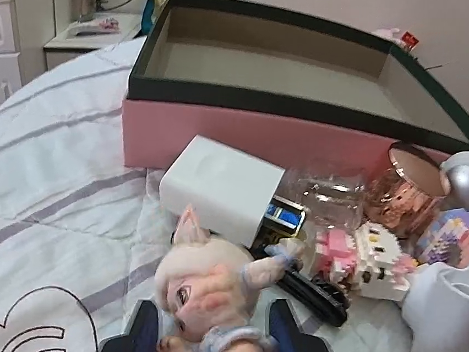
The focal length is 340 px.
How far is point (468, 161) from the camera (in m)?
0.167
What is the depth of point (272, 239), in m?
0.168
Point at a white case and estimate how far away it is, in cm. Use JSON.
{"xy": [228, 185], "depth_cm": 15.1}
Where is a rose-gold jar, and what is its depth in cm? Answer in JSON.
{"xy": [405, 195], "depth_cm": 16.4}
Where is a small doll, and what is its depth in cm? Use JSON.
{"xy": [210, 282], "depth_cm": 11.2}
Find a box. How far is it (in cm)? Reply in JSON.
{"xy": [277, 81], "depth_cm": 29.9}
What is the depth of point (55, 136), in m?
0.203
